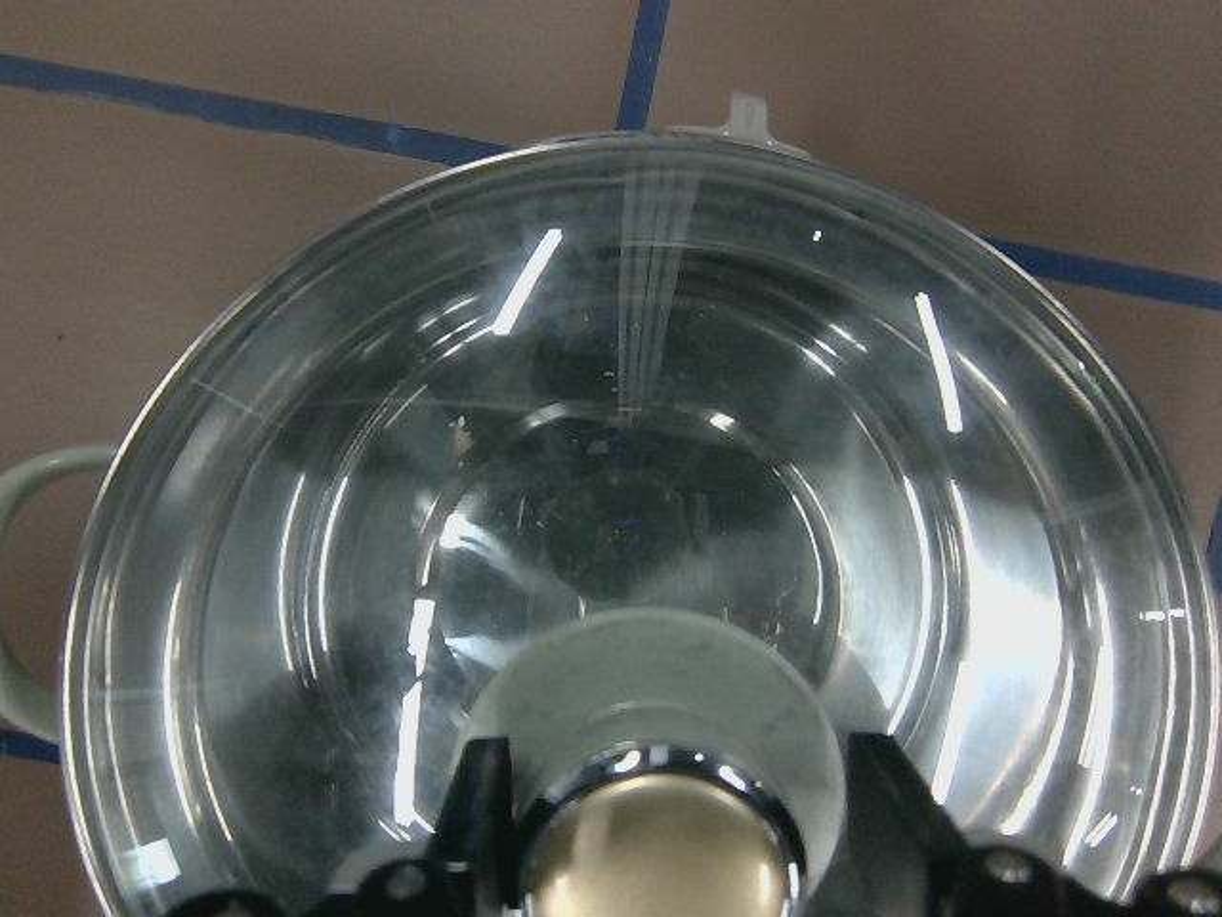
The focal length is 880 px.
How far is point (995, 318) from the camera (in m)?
0.185
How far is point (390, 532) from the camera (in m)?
0.224
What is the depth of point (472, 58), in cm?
29.8
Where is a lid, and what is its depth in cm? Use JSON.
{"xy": [697, 373], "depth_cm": 22.4}
